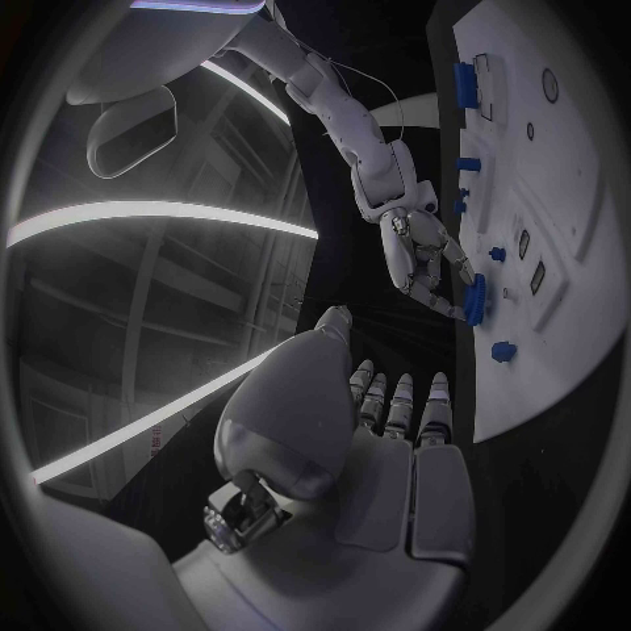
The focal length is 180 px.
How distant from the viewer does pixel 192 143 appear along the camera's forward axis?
1666mm
